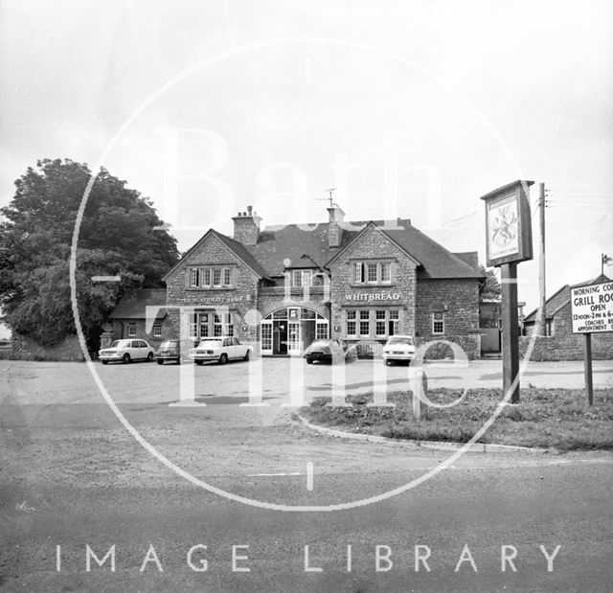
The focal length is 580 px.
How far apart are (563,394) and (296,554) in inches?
461

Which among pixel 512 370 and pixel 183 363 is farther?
pixel 183 363

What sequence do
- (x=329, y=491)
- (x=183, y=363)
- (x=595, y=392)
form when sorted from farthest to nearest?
(x=183, y=363), (x=595, y=392), (x=329, y=491)

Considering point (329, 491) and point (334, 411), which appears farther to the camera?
point (334, 411)

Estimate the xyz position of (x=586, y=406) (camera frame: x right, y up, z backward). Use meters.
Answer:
(5.80, -2.28, -11.98)

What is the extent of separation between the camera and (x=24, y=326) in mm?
40281

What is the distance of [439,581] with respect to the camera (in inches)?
166

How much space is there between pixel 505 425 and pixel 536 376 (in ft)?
40.1

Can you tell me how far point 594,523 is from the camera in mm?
5383

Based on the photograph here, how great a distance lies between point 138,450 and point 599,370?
22.2 m

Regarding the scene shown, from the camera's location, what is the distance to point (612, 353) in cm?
3384

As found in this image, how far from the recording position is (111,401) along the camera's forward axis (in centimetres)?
1498

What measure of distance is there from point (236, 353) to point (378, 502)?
2839 centimetres

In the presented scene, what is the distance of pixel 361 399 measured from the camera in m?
14.0

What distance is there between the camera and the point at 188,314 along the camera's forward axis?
4256cm

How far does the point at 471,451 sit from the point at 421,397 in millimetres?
2502

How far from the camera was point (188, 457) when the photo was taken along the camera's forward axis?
27.6 feet

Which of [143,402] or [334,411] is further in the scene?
[143,402]

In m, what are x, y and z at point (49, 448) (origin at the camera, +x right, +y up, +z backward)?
(-3.97, -2.35, -8.92)

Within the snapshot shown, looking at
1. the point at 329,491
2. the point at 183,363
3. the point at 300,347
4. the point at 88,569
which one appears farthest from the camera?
the point at 300,347

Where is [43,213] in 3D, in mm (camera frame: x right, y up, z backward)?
(-22548, 7146, -49625)

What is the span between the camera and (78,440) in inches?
380

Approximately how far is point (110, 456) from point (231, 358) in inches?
994
